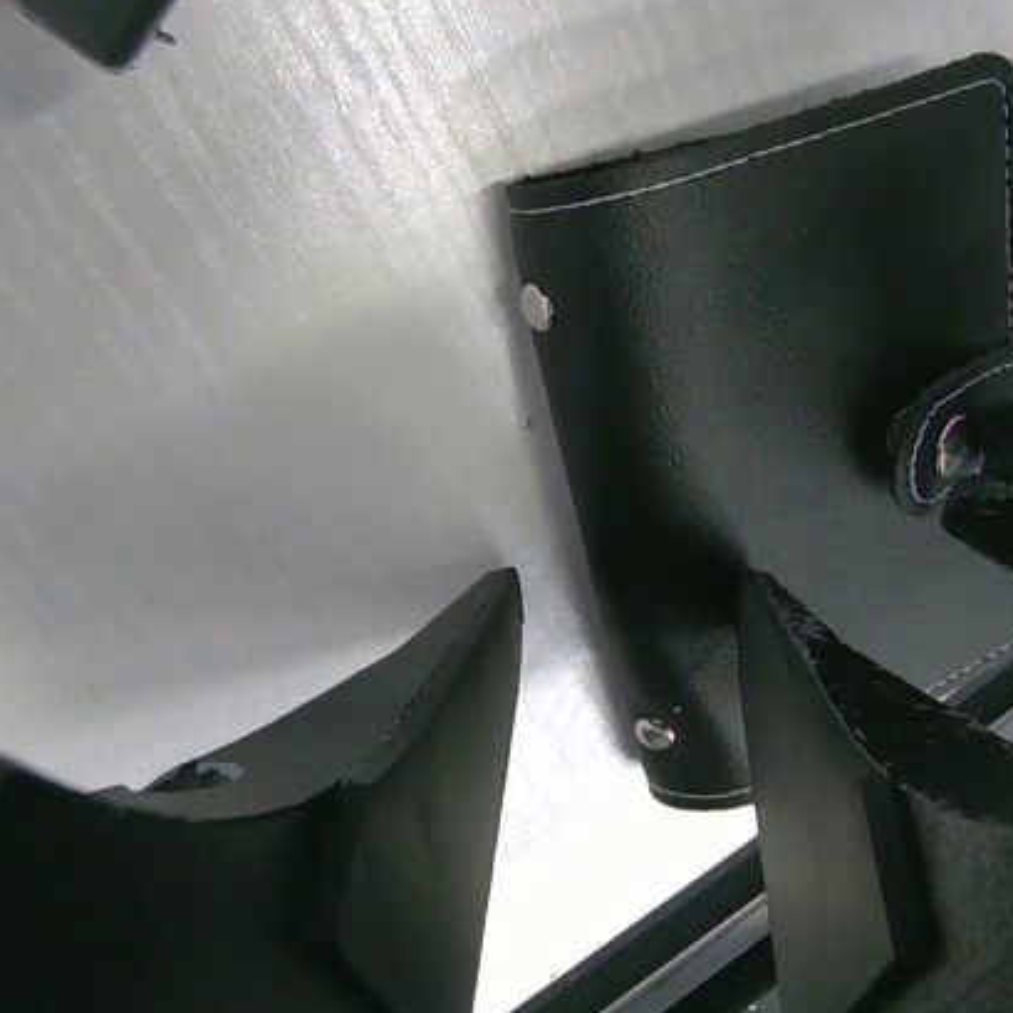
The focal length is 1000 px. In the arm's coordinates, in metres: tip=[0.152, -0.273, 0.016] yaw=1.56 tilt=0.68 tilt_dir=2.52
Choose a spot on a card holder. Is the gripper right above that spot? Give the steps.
Card holder: pixel (778, 343)
Spot straight below the gripper: (632, 592)
Offset right in the picture: about 0.018 m
Offset up in the picture: about 0.037 m
Picture right, in the arm's axes = (cos(yaw), sin(yaw)) = (cos(1.56), sin(1.56)) = (0.011, 1.000)
Picture up, in the arm's axes = (-sin(yaw), cos(yaw)) = (-1.000, 0.011)
Move = offset right * picture right + offset up * picture up = 0.018 * (0.011, 1.000) + 0.037 * (-1.000, 0.011) = (-0.037, 0.018) m
Target = tip + move = (0.152, -0.273) + (-0.037, 0.018) = (0.115, -0.255) m
Distance to move = sqrt((-0.037)^2 + 0.018^2) = 0.041 m
Lined up (within 0.02 m)? 0.041 >= 0.02, so no
